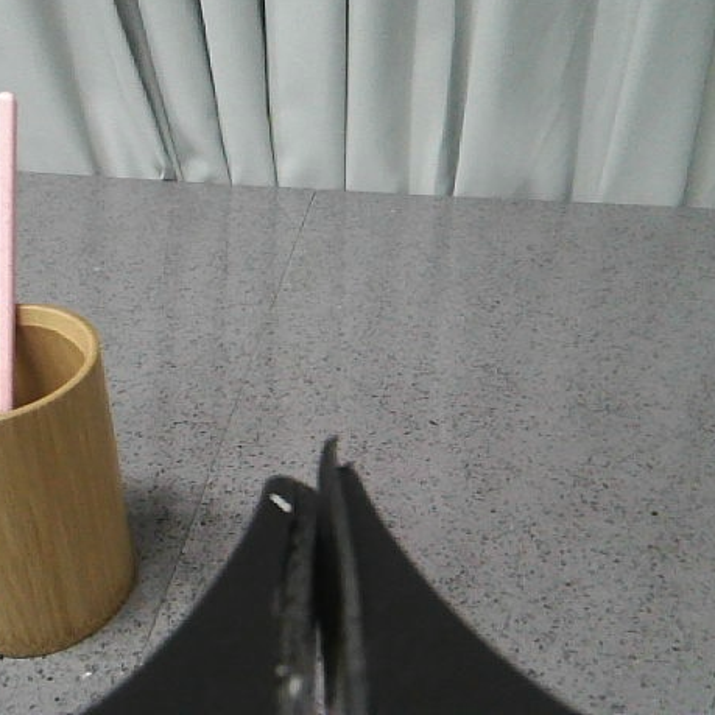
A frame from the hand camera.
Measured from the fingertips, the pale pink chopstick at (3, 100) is 26.0 cm away.
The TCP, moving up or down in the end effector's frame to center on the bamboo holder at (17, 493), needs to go 8.9 cm down.
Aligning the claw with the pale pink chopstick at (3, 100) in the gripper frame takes 12.4 cm left and 4.6 cm up.
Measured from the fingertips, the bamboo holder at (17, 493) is 20.3 cm away.
